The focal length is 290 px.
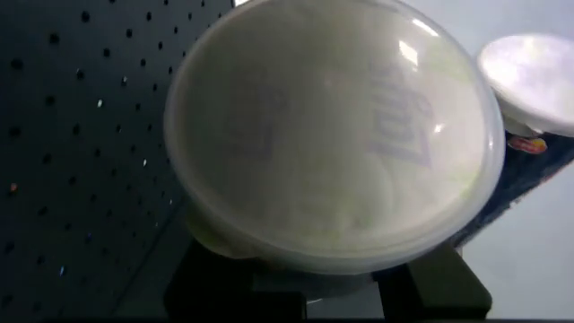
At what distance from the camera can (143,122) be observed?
0.28m

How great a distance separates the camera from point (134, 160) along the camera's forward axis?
28.0cm

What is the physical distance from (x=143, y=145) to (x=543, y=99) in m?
0.30

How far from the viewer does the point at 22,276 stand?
20.7 cm

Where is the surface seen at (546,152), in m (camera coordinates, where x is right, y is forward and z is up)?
(0.130, 0.144, 0.006)

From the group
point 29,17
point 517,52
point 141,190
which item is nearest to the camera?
point 517,52

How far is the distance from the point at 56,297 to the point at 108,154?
0.391 ft

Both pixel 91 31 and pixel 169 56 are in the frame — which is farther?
pixel 169 56

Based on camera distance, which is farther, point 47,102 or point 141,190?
point 141,190

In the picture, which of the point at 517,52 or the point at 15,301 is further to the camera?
the point at 15,301

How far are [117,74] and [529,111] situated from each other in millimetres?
281

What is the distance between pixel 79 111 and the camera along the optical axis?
221mm

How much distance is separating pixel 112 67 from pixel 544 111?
0.28m

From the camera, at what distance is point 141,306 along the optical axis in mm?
287

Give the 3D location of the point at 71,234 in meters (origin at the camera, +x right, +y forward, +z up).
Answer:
(-0.170, 0.234, -0.055)

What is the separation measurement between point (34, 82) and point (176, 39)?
0.14m

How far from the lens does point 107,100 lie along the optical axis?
0.24 m

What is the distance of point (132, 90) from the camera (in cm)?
26.3

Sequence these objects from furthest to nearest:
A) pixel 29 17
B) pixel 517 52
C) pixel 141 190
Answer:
pixel 141 190
pixel 29 17
pixel 517 52

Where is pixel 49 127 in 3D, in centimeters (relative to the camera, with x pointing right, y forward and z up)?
(-16.4, 20.4, 2.6)

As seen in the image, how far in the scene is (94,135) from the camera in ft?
0.78

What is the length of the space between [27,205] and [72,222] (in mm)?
38

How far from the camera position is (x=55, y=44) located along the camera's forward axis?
0.20m
